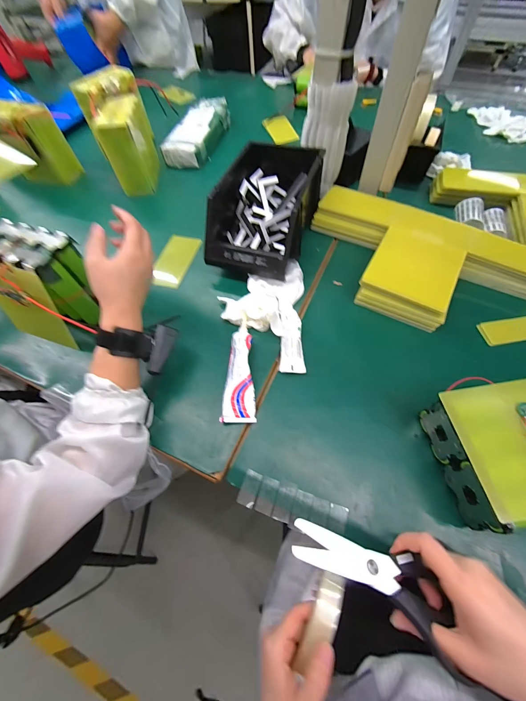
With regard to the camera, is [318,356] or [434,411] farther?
[318,356]

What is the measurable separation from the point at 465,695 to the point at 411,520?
15.7cm

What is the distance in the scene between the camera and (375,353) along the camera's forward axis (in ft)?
1.401

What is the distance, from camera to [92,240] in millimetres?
342

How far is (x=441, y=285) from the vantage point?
16.92 inches

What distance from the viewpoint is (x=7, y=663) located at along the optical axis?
0.554 metres

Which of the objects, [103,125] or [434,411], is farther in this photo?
[103,125]

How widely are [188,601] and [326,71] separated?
54.78 inches

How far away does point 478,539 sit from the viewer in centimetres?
30.5

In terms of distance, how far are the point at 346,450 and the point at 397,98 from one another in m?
0.544

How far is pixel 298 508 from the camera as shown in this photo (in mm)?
337

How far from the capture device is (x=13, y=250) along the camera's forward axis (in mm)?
377

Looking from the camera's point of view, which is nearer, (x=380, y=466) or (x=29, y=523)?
(x=29, y=523)

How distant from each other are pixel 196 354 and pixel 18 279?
26.8 cm

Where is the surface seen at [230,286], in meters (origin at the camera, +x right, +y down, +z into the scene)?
(-0.064, -0.127, 0.544)

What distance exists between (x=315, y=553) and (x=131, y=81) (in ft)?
3.423

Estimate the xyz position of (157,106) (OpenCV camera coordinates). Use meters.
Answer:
(-0.305, -0.705, 0.788)

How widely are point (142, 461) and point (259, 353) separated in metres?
0.230

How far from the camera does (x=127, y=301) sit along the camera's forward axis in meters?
0.348

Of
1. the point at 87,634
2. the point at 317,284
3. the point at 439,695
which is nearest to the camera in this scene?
the point at 439,695

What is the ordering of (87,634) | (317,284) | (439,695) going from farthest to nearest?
(87,634), (317,284), (439,695)

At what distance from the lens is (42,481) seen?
0.897ft

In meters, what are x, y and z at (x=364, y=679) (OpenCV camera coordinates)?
(0.112, 0.361, 0.299)
